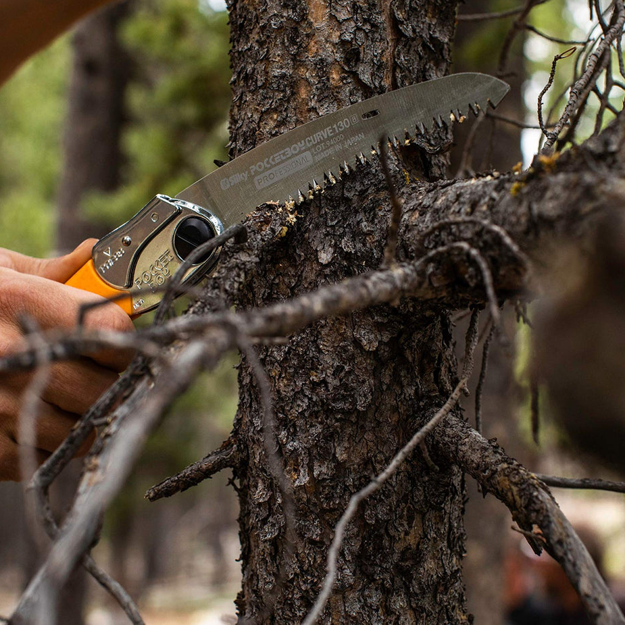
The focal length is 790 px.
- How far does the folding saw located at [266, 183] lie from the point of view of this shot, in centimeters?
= 30.5
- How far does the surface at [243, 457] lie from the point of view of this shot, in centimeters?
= 31.4
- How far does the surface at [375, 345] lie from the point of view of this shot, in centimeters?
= 29.2
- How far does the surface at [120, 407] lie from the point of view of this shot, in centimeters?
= 21.8
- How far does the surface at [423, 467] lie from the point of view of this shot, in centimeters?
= 30.0
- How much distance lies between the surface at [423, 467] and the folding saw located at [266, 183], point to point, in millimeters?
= 125
